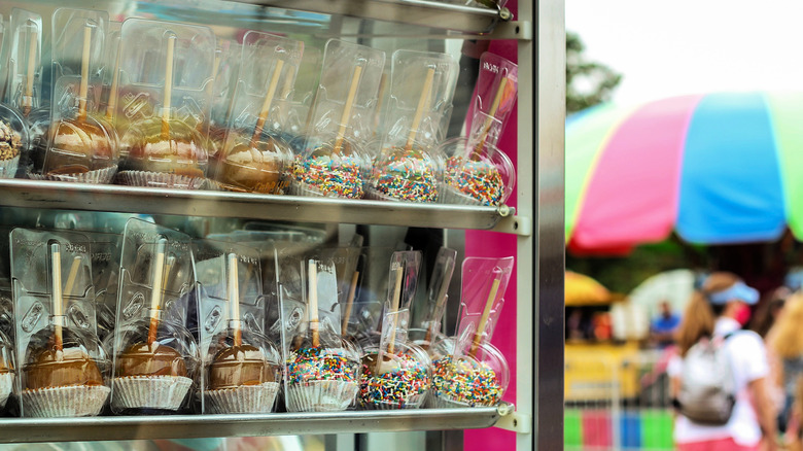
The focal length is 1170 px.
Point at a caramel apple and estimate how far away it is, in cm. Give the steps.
Location: (62, 370)
Edges: (25, 372), (97, 367)
Size in pixels = sqrt((97 - 25)^2 + (372 - 367)^2) = 72 px
Physical size: about 7.2 cm
Depth = focal length * physical size / size in pixels = 1170 * 7.2 / 72 = 117.0 cm
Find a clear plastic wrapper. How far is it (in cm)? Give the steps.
Location: (153, 323)
Edges: (151, 412), (155, 227)
Size in pixels = sqrt((155 - 151)^2 + (412 - 227)^2) = 185 px
Physical size: about 19.5 cm
Depth = focal length * physical size / size in pixels = 1170 * 19.5 / 185 = 123.3 cm
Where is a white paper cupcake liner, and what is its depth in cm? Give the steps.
Location: (159, 180)
Edges: (115, 177), (205, 183)
Size in pixels = sqrt((205 - 115)^2 + (183 - 177)^2) = 90 px
Physical size: about 9.4 cm
Depth = focal length * physical size / size in pixels = 1170 * 9.4 / 90 = 122.2 cm
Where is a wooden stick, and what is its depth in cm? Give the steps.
Location: (57, 296)
Edges: (55, 243), (59, 350)
Size in pixels = sqrt((59 - 55)^2 + (350 - 243)^2) = 107 px
Physical size: about 11.0 cm
Depth = focal length * physical size / size in pixels = 1170 * 11.0 / 107 = 120.3 cm
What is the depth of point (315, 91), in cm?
136.2
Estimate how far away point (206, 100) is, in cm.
129.2
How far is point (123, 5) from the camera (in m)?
1.304
